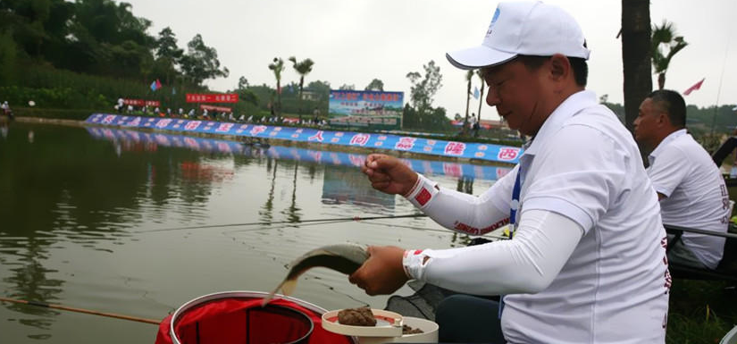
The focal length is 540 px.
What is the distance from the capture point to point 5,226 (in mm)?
6641

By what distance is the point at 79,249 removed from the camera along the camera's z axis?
232 inches

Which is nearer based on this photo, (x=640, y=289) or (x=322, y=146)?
(x=640, y=289)

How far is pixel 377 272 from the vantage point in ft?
5.16

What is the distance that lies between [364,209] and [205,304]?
7.55 meters

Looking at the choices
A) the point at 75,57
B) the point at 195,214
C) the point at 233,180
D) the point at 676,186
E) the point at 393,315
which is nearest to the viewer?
the point at 393,315

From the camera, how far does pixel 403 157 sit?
27939 mm

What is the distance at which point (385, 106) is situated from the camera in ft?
123

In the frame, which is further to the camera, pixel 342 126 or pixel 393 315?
pixel 342 126

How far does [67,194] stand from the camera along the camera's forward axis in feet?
30.0

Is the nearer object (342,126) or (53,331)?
(53,331)

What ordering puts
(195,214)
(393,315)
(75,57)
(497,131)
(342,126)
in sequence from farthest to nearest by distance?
(75,57) > (497,131) > (342,126) > (195,214) > (393,315)

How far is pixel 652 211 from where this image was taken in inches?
61.1

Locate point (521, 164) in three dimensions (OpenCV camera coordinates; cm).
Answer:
(48, -2, 170)

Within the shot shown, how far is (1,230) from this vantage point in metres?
6.42

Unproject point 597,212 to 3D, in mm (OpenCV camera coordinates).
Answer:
(572, 100, 1345)

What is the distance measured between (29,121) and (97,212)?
3586 cm

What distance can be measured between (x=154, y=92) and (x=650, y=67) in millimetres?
57341

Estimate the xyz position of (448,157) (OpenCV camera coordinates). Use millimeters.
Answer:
(4151, -739, 27740)

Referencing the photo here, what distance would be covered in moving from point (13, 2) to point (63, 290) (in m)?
66.5

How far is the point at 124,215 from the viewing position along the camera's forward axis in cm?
780

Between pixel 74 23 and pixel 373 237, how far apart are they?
235ft

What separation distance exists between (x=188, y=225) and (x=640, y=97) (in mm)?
5767
